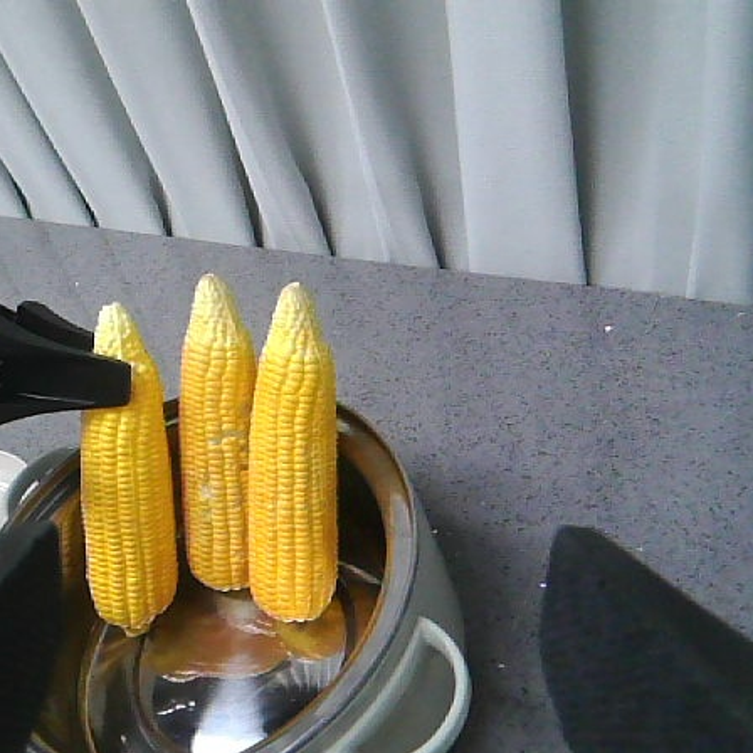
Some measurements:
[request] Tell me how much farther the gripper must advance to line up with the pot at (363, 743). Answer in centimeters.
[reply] 16.2 cm
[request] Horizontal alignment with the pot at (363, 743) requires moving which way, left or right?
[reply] right
